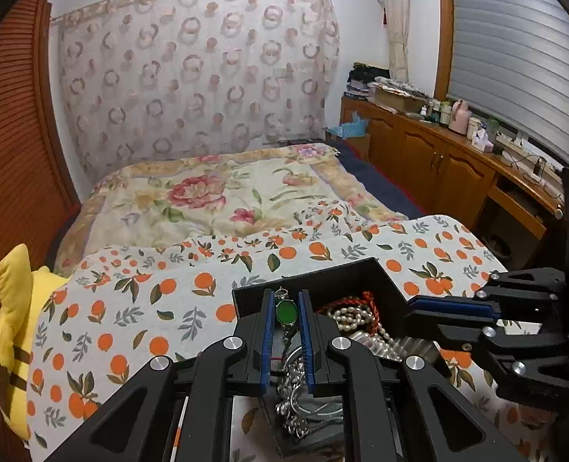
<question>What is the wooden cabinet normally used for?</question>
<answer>It is normally used for storing things.</answer>
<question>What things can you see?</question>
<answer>I can see a black box, beads and jewelry, a patterned tablecloth, a floral cloth, a wooden cabinet, curtains, blinds, something yellow and a black gripper.</answer>
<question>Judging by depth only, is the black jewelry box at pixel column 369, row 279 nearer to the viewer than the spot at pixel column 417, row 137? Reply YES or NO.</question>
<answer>YES</answer>
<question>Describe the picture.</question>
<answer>A black gripper reaches over an open black box of beads and jewelry on a table with a patterned cloth, in a room with a wooden cabinet and a curtained window.</answer>
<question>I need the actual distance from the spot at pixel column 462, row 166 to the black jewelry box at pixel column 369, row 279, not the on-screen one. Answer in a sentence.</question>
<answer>It comes to 1.32 m.</answer>
